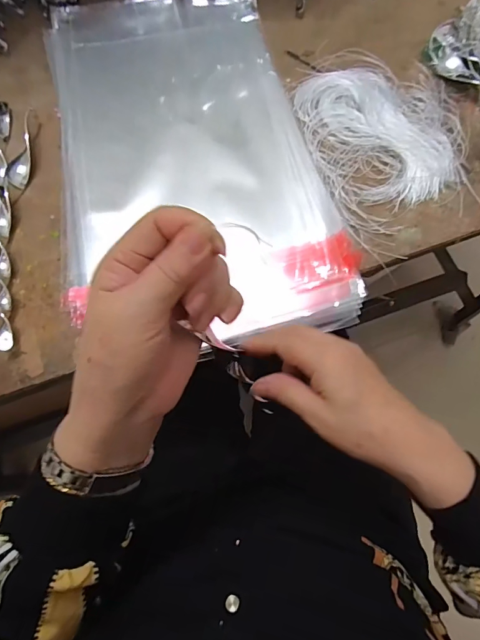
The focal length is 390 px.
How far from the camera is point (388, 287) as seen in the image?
3.304ft

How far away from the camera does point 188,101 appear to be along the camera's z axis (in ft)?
1.473

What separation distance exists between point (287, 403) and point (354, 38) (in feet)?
1.516

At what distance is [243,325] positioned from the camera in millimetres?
351

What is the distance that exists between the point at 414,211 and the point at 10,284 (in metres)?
0.393

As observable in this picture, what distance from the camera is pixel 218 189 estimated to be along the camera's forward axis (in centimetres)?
40.5

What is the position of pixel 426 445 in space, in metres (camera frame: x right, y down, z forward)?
(0.121, 0.082, 0.251)

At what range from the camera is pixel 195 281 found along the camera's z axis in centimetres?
20.4

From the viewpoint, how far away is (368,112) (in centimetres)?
41.5

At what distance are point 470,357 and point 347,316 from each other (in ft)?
2.912

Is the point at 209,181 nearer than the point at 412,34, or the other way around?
the point at 209,181

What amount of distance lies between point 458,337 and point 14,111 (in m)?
1.088

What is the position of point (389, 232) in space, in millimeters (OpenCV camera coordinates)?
(145, -84, 377)

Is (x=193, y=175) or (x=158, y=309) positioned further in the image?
(x=193, y=175)

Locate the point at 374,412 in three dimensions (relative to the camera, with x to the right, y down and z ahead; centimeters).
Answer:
(8.9, 6.1, 25.5)

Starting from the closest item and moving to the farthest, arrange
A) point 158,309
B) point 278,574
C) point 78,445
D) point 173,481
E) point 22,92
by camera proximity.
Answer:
1. point 158,309
2. point 78,445
3. point 278,574
4. point 173,481
5. point 22,92

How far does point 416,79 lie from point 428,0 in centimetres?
14.7

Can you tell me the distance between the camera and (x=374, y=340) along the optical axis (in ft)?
4.163

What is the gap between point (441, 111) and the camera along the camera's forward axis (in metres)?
0.424

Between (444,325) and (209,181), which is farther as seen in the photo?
(444,325)

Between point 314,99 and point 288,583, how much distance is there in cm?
46.8

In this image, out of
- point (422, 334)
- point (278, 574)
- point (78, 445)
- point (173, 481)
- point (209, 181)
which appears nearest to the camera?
point (78, 445)

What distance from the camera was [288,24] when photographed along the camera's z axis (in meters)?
0.488
